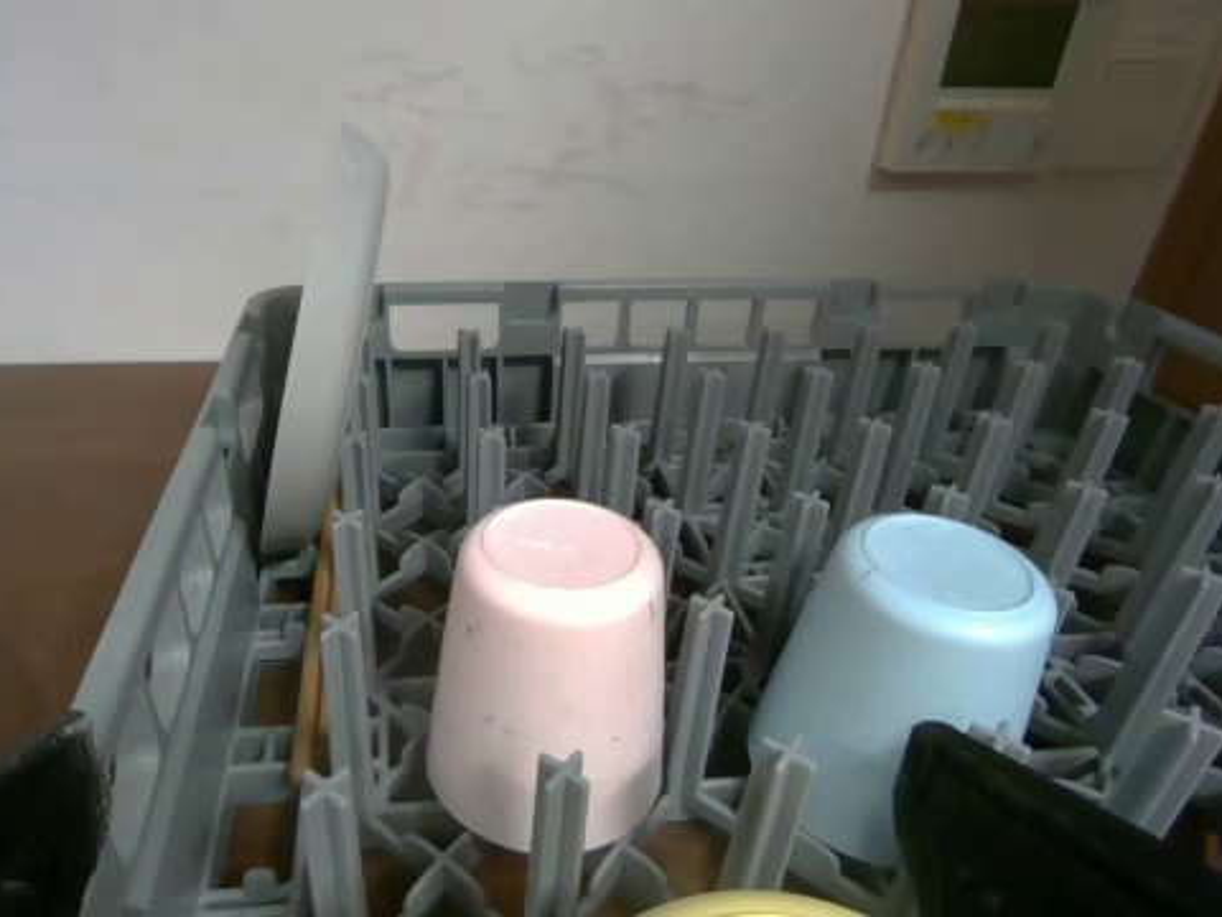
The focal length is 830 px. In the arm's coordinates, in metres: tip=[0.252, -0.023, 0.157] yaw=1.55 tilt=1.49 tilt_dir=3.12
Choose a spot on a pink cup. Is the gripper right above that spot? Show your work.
Pink cup: pixel (548, 666)
Where the gripper would land: below the image
Gap right in the image ≈ 0.015 m
Gap up in the image ≈ 0.095 m
Image right, in the arm's axes = (cos(yaw), sin(yaw)) = (cos(1.55), sin(1.55)) = (0.021, 1.000)
Image up, in the arm's axes = (-sin(yaw), cos(yaw)) = (-1.000, 0.021)
Move = gap right · image right + gap up · image up = 0.015 · (0.021, 1.000) + 0.095 · (-1.000, 0.021) = (-0.095, 0.017) m
New position = tip + move = (0.252, -0.023) + (-0.095, 0.017) = (0.157, -0.006) m
Distance to move = √((-0.095)² + 0.017²) = 0.097 m
Lined up (within 0.02 m)? 0.097 ≥ 0.02, so no
